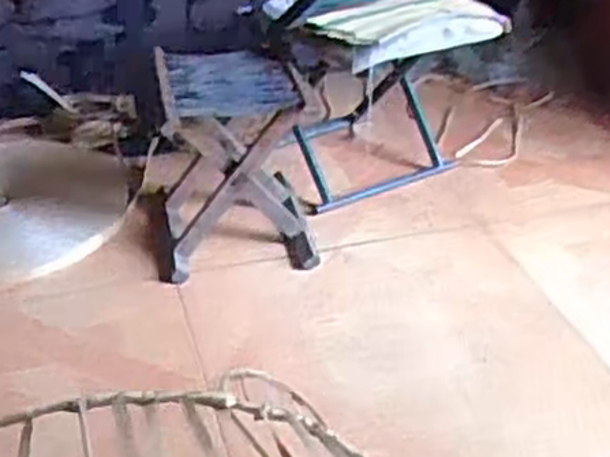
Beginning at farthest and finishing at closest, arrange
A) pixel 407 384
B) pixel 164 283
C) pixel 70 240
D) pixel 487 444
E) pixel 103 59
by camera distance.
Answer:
pixel 103 59 → pixel 70 240 → pixel 164 283 → pixel 407 384 → pixel 487 444

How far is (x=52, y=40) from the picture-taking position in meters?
1.975

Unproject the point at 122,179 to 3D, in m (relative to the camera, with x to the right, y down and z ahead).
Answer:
(-0.366, -0.098, 1.837)

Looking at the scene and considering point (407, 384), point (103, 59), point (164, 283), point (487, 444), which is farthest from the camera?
point (103, 59)

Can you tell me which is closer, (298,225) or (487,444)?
(487,444)

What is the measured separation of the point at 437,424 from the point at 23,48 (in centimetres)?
123.7

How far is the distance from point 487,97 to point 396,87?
0.977 ft

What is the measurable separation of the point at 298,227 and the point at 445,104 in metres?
0.623

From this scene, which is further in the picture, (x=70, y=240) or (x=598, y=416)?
(x=70, y=240)

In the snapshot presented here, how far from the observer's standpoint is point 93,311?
4.911 ft

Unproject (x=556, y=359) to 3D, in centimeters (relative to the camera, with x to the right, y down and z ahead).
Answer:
(38.2, 20.2, 146.0)

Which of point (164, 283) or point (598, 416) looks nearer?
point (598, 416)

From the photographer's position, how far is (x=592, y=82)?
7.174 feet

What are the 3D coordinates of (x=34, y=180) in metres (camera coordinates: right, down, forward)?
(-0.537, -0.096, 1.809)

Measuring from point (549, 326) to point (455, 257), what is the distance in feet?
0.757

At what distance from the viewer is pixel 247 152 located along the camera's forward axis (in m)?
1.572

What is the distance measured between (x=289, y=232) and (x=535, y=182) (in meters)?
0.574

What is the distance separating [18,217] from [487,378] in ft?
3.121

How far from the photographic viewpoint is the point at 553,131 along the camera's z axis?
2.062 meters

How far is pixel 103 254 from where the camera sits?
161.4 centimetres

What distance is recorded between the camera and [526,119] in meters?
2.087

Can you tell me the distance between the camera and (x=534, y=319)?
60.77 inches

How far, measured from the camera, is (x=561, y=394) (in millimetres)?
1386
